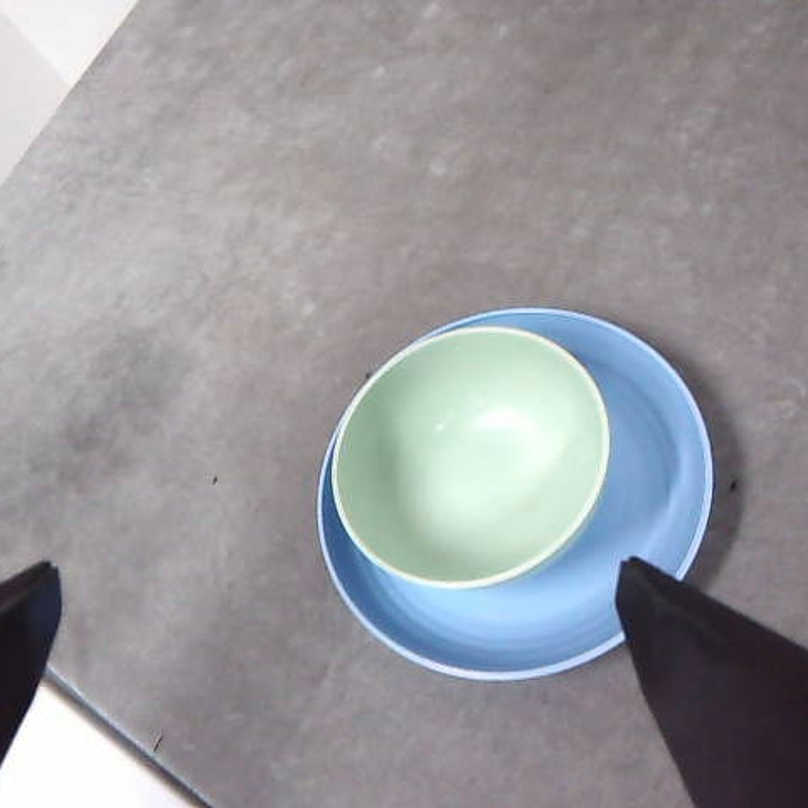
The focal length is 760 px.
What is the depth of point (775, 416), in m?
0.36
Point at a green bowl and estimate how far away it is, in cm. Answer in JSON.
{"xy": [472, 458], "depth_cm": 41.6}
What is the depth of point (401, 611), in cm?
38.7
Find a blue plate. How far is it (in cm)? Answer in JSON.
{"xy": [529, 627], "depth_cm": 36.1}
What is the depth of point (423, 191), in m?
0.53
